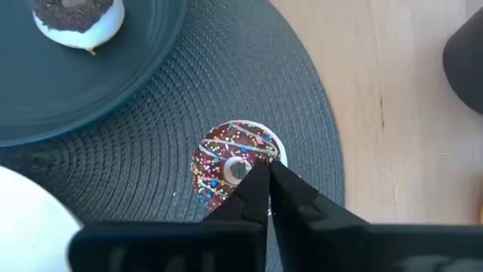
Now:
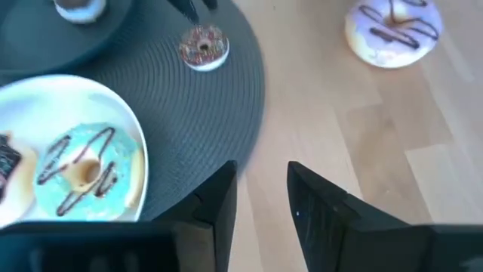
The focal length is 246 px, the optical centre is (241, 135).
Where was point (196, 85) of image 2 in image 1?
hidden
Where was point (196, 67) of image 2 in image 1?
hidden
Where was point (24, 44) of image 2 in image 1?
out of view
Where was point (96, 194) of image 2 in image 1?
out of view
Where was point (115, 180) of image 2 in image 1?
out of view
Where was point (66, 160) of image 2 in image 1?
out of view
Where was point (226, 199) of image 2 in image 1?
on the gripper
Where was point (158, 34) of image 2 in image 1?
[193, 106]
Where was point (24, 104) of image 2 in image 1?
out of view
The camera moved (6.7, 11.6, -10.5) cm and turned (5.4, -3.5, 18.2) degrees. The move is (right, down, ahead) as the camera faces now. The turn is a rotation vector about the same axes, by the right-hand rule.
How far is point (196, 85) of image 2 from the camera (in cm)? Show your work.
Match in image 1: hidden, so can't triangulate
Depth: about 24.5 cm
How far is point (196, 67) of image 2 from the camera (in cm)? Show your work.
Match in image 1: hidden, so can't triangulate
Depth: about 24.4 cm
